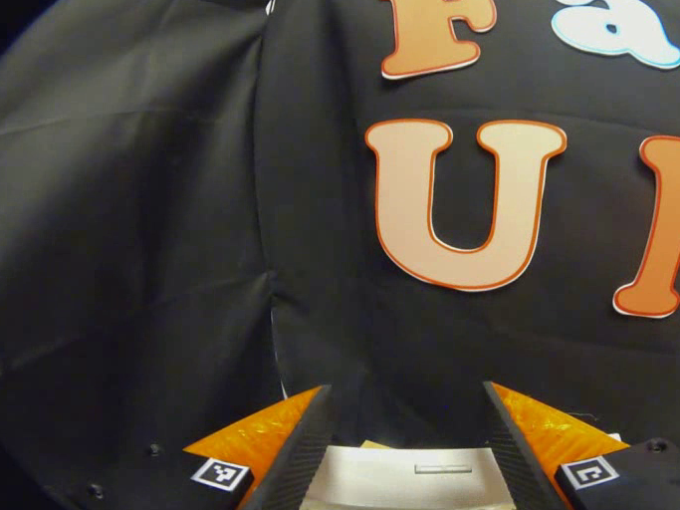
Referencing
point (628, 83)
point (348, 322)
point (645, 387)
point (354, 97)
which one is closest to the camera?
point (628, 83)

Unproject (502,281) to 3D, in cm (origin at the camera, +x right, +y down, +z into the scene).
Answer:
(24.7, 4.6, 44.0)

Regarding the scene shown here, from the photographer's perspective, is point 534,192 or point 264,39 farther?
point 264,39

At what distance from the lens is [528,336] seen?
0.422 metres

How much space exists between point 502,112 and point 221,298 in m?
0.672

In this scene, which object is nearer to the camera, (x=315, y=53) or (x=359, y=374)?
(x=315, y=53)

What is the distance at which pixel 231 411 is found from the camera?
2.257ft

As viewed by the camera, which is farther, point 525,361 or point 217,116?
point 217,116

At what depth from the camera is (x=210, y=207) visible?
0.625 meters

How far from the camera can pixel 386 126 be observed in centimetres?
51.7

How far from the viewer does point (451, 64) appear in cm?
41.7

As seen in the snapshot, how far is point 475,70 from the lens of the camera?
0.395 metres

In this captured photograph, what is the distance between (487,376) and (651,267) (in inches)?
13.69

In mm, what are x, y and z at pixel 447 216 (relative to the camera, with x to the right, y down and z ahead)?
(170, -71, 483)

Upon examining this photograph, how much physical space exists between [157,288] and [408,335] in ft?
1.613

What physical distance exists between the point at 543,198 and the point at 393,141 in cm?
27.3

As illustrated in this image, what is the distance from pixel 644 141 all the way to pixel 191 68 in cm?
80.6

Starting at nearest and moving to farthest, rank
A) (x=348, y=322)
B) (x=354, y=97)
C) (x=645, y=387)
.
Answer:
(x=645, y=387)
(x=354, y=97)
(x=348, y=322)

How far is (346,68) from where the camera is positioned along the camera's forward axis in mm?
551

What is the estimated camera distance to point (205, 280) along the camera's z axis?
63.1 cm

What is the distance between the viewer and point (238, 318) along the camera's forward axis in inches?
28.06

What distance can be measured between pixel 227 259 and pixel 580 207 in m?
0.675

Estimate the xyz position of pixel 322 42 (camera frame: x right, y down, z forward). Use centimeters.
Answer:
(-7.2, -53.8, 56.8)
